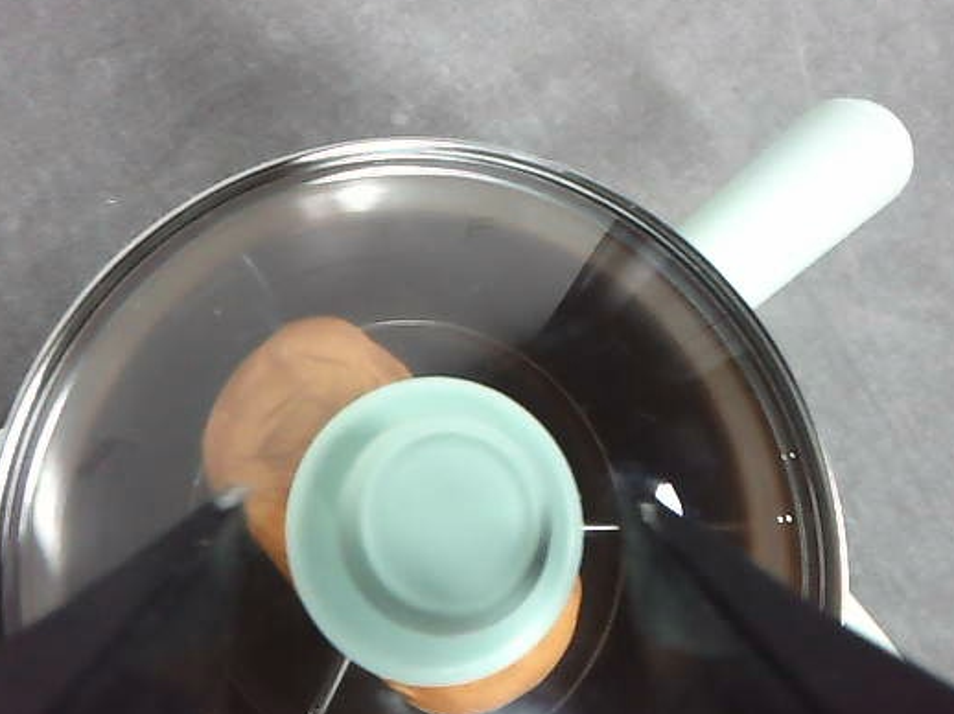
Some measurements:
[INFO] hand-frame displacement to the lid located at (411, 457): Left 4 mm / up 10 mm / back 1 mm
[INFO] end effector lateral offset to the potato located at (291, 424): Left 29 mm
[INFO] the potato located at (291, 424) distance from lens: 167 mm
